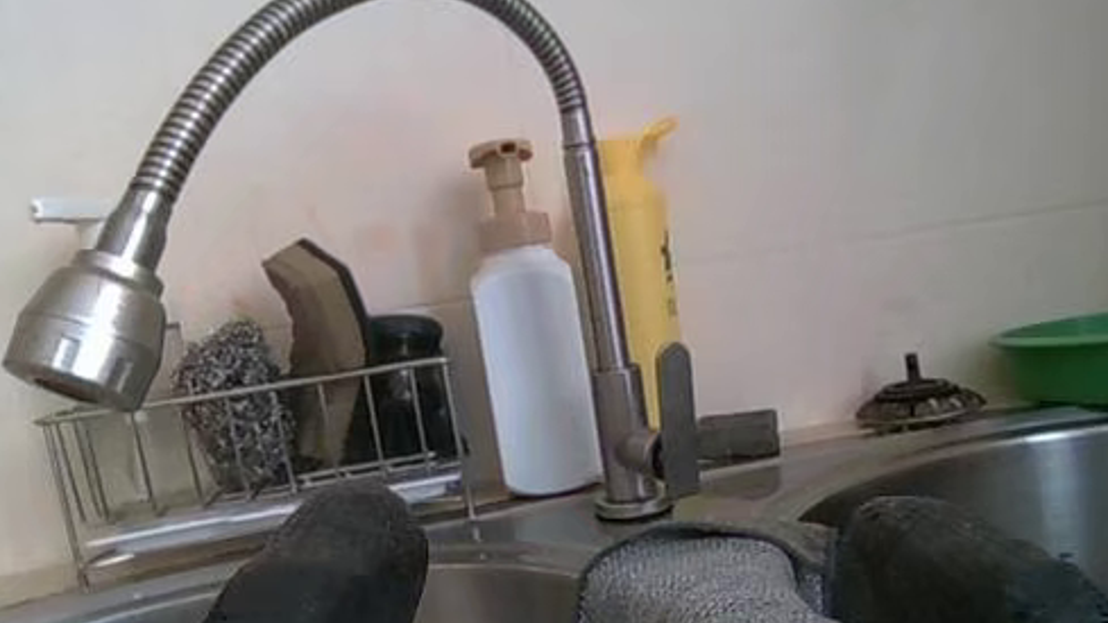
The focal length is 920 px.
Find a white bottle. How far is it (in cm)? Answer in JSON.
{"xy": [522, 288], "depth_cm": 48.8}
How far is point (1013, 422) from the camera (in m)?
0.524
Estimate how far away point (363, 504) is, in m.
0.096
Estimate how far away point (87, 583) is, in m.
0.457
